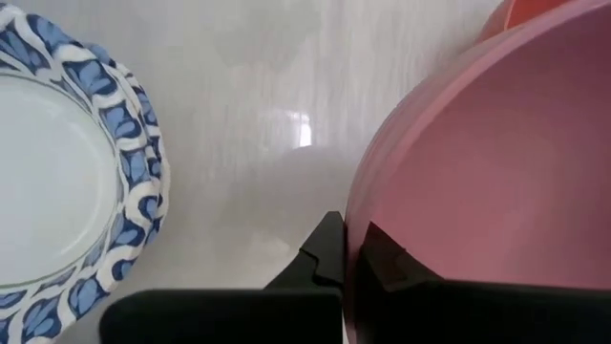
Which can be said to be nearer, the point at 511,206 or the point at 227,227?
the point at 511,206

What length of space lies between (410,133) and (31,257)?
0.25 meters

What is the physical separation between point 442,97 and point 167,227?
230mm

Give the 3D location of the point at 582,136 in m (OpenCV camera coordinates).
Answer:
(0.110, -0.015, 0.122)

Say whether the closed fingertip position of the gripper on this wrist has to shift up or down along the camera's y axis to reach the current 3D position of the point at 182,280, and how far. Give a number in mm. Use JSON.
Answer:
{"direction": "down", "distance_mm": 66}

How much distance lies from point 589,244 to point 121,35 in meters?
0.33

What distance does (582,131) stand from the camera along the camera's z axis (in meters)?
0.12

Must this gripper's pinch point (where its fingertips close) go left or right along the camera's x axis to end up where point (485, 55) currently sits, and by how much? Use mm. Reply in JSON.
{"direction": "right", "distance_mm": 33}

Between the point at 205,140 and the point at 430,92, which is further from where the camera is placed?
the point at 205,140

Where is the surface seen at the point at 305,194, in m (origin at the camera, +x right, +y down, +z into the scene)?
(-0.001, 0.018, 0.272)

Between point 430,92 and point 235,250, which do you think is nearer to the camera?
point 430,92

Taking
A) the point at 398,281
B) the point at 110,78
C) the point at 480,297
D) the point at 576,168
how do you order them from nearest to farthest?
the point at 480,297 → the point at 398,281 → the point at 576,168 → the point at 110,78

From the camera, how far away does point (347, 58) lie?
11.44 inches

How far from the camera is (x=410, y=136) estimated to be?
78 millimetres

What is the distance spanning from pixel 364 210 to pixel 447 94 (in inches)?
1.39

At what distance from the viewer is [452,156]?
120 mm

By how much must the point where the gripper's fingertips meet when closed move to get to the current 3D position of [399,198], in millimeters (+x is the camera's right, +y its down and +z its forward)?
(24, -9, 8)

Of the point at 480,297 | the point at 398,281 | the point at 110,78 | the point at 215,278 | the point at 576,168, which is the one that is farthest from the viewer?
the point at 215,278

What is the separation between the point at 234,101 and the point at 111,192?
11.6 cm

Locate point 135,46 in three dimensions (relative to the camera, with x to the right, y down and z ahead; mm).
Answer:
(-139, -102, 247)

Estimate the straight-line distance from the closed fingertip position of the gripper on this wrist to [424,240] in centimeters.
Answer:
4.3

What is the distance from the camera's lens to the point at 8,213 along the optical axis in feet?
0.66

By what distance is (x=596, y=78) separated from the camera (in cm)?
10.8

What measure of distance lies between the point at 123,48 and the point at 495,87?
0.862 feet

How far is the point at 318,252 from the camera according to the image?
2.91 inches

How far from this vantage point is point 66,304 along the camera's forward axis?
0.17 meters

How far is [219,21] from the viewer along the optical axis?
0.867ft
